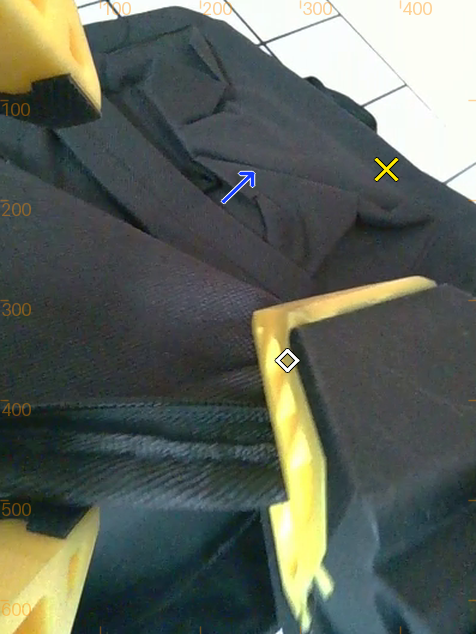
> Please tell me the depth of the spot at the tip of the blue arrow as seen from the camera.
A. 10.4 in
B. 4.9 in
A
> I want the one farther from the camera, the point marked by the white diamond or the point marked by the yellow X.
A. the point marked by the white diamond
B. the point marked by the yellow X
B
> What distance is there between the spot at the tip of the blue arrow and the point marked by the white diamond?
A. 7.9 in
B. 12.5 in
A
